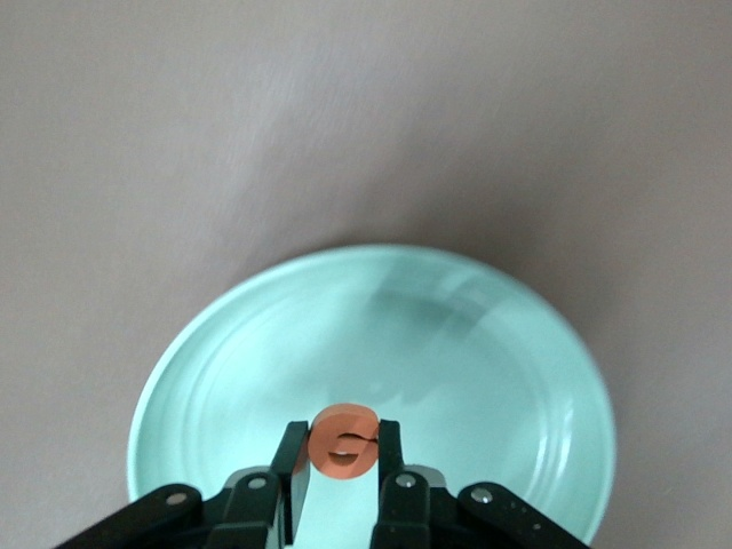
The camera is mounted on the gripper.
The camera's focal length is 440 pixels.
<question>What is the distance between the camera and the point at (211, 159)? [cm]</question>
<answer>17 cm</answer>
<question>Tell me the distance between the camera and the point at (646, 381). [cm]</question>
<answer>20 cm</answer>
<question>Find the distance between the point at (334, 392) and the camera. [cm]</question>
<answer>19 cm</answer>
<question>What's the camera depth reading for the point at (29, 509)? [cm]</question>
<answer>20 cm</answer>
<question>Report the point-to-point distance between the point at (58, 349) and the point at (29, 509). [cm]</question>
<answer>8 cm</answer>
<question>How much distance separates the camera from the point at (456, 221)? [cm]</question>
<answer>18 cm</answer>
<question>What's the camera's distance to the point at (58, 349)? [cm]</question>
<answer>19 cm</answer>
